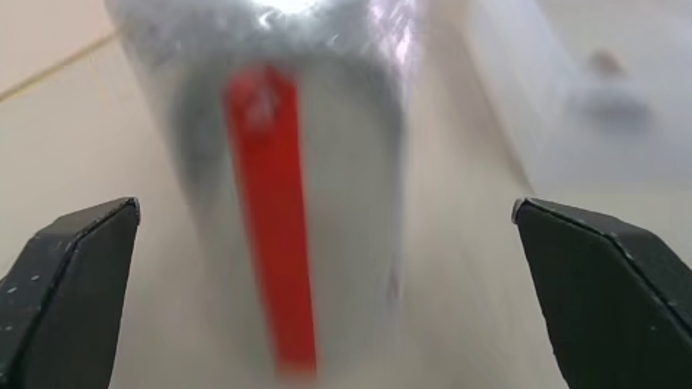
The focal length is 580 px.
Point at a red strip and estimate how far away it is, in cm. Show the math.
Pixel: (271, 219)
Opposite edges: (245, 223), (304, 218)
Span in pixels = √((304 − 245)² + (223 − 218)²) = 59 px
Actual span ≈ 1.0 cm
Distance = focal length × actual span ÷ span in pixels = 580 × 1.0 ÷ 59 = 9.8 cm
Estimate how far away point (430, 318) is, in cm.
13.6
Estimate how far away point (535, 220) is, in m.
0.097
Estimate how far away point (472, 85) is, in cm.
20.2
